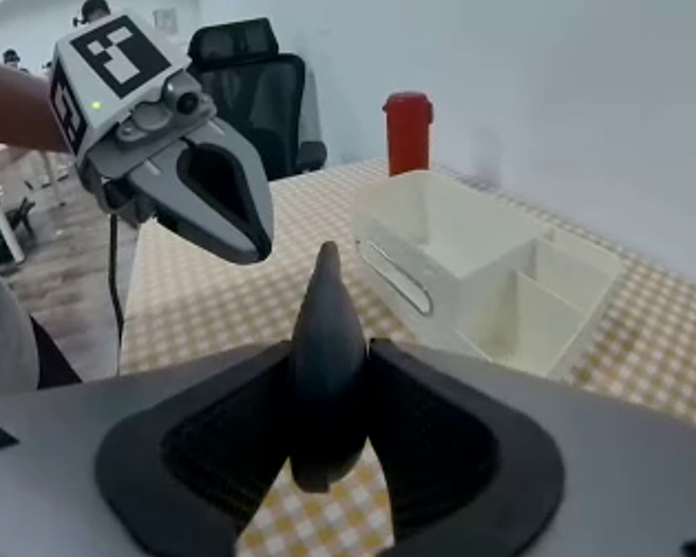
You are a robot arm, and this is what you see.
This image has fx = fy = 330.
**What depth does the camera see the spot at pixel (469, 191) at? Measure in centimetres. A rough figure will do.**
34 cm

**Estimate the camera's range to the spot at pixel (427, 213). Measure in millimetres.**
419 mm

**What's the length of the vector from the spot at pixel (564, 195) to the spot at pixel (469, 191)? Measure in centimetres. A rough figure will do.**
23 cm

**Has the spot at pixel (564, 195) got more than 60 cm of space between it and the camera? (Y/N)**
N

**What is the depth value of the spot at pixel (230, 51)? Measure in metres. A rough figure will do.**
0.99 m

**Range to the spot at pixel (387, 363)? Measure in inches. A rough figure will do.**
4 in

